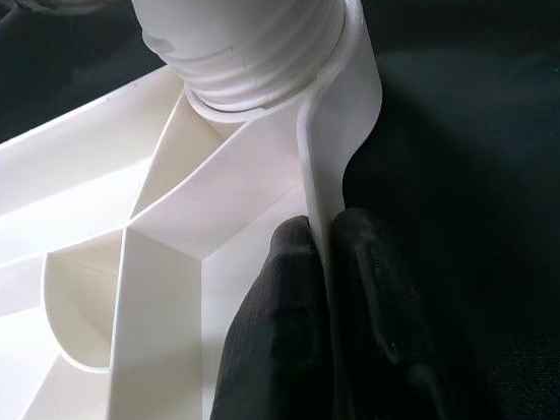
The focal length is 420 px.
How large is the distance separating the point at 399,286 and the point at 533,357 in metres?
0.047

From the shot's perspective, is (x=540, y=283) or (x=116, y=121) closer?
(x=540, y=283)

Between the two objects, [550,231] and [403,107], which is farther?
[403,107]

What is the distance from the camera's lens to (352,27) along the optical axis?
0.341ft

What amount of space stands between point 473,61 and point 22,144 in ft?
0.588

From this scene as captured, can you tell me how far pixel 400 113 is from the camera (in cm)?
12.8

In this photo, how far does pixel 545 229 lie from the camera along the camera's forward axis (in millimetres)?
97

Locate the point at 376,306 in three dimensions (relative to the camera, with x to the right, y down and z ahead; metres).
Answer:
(0.014, 0.014, 0.062)

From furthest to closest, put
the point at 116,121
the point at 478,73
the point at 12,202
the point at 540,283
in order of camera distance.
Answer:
the point at 12,202
the point at 116,121
the point at 478,73
the point at 540,283

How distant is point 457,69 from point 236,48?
0.074 m

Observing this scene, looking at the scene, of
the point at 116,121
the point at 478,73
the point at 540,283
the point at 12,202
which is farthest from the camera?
the point at 12,202

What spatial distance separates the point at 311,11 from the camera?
0.090 m

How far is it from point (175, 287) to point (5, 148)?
110mm

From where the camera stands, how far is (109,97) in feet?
0.516

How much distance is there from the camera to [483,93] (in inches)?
4.68

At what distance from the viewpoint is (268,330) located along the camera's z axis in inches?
2.40

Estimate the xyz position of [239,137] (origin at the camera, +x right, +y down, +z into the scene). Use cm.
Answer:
(-1.1, -1.9, 11.1)

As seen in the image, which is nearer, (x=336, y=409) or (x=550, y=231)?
(x=336, y=409)

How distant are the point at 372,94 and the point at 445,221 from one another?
0.136ft

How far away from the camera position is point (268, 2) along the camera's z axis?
0.083 m

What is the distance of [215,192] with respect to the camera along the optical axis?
0.128m

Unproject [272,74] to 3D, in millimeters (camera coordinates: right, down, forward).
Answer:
(-2, -32, 97)

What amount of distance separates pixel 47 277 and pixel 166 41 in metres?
0.095
